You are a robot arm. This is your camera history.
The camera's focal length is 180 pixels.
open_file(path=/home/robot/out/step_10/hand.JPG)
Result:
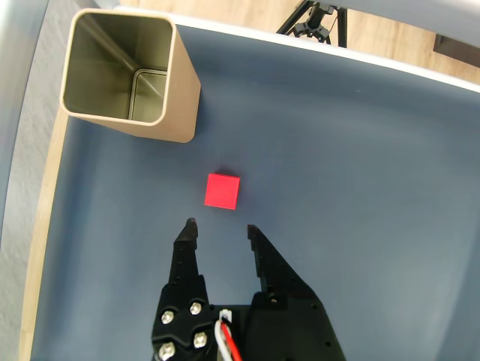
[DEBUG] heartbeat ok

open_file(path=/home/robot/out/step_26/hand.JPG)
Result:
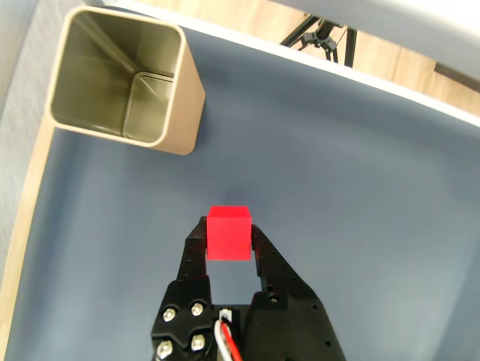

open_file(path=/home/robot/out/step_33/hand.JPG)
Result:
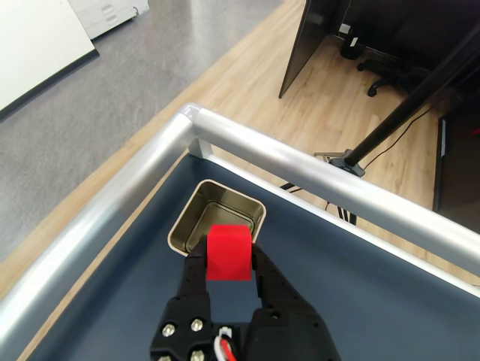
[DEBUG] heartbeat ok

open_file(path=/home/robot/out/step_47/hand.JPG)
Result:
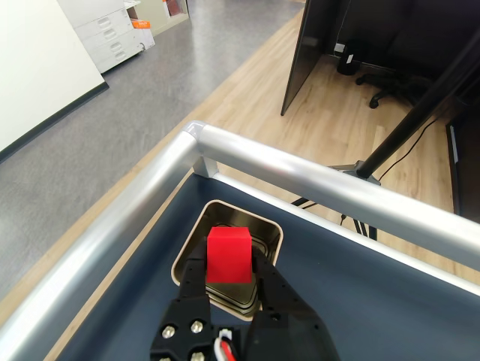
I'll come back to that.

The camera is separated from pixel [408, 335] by 19.5 centimetres.
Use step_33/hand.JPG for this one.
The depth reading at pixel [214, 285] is 23.1 centimetres.
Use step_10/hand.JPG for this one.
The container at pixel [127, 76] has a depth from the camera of 17.9 centimetres.
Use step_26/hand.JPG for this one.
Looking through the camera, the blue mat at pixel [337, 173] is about 19.1 centimetres away.
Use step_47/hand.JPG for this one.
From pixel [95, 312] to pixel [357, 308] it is 29.8 centimetres.
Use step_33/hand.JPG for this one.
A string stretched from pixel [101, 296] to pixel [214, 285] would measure 13.7 centimetres.
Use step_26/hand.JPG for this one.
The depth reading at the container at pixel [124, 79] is 16.4 centimetres.
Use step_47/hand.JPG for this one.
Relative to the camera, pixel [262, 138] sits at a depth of 124.8 centimetres.
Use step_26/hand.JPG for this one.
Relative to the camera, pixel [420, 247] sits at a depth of 19.9 centimetres.
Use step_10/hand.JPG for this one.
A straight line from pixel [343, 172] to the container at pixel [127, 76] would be 24.0 centimetres long.
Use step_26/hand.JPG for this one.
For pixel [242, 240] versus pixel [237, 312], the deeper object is pixel [242, 240].
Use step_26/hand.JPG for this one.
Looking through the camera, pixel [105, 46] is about 13.3 centimetres away.
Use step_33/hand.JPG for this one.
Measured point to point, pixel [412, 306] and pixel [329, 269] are 11.6 centimetres apart.
